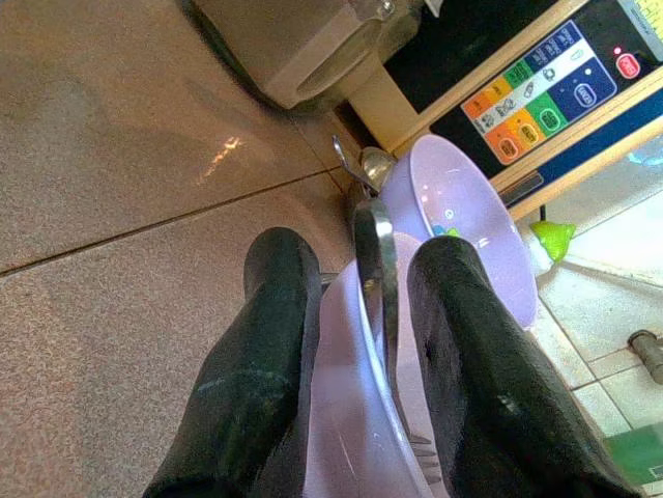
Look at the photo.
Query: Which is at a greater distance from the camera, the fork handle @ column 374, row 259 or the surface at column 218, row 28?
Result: surface at column 218, row 28
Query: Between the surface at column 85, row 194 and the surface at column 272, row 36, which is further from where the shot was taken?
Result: surface at column 272, row 36
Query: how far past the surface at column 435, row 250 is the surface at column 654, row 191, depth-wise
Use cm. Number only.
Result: 37.7
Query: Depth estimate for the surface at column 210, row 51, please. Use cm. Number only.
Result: 27.3
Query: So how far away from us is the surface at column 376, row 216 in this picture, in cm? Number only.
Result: 10.9
